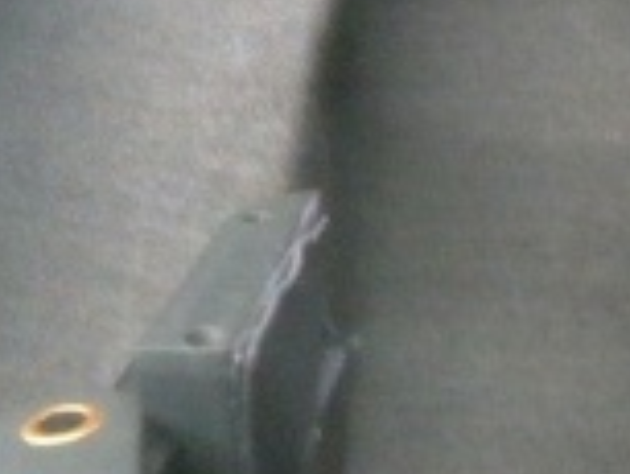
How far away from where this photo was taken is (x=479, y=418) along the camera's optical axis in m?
0.148

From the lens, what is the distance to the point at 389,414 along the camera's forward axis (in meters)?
0.153

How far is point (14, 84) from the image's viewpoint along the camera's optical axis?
18.2 centimetres

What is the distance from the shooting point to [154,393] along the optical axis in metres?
0.075

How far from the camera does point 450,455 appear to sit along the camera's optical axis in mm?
147

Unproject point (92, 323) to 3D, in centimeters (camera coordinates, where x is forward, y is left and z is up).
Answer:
(16.6, 3.8, -1.5)

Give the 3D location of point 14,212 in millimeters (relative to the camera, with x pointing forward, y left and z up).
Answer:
(176, 55, 5)

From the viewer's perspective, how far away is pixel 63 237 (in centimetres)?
17.2

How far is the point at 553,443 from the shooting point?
143mm

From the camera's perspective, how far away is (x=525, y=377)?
0.486 feet

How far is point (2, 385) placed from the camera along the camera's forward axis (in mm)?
168
